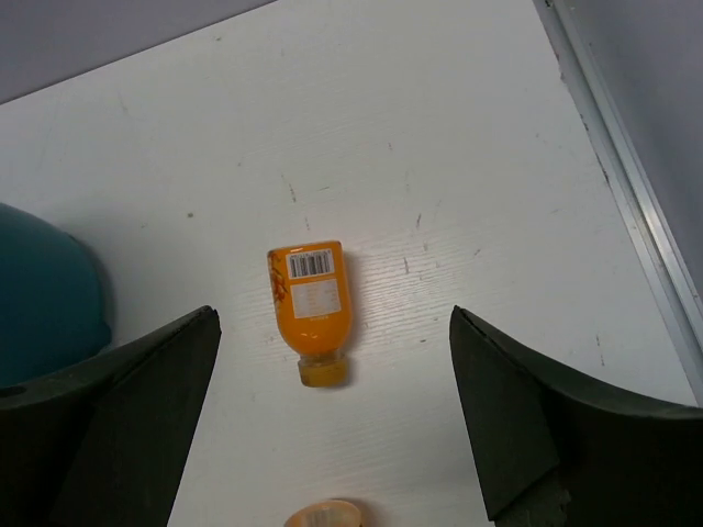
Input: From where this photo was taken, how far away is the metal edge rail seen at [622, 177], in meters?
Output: 0.382 m, roughly.
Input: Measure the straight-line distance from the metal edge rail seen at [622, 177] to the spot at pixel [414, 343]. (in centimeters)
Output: Estimated: 23.9 cm.
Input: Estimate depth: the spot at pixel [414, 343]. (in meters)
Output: That's 0.379 m.
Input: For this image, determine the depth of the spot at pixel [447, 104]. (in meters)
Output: Roughly 0.415 m.
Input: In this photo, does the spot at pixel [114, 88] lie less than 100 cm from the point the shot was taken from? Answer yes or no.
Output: Yes
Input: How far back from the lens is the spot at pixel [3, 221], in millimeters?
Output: Estimated at 343 mm.
